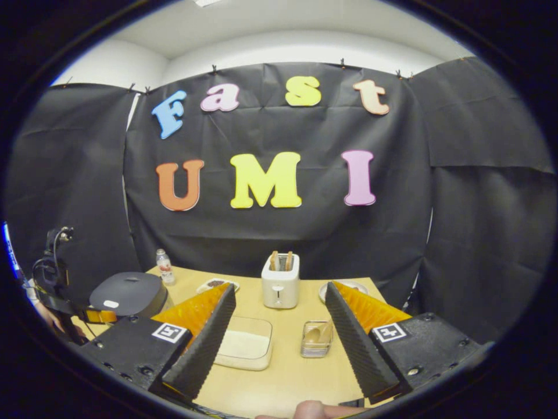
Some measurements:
What is the distance between the camera and pixel (138, 196)? Use inches.
Answer:
35.6
What is the distance between the camera and pixel (288, 295)? Use inches.
Answer:
22.7
What is the distance between the camera and the holder at (317, 338)? Use inches.
Answer:
13.8
What is the distance between the camera and pixel (319, 340)? Use inches.
Answer:
13.5
What is the distance between the camera and pixel (147, 171)? Use inches.
Answer:
34.6
What is the distance between the camera and the rice box at (246, 343)? Use inches.
Answer:
15.1
Would you say pixel (171, 173) sits under 20 inches away from the camera?
Answer:
no
what depth is pixel (122, 159) at
Use inches.
Answer:
30.5
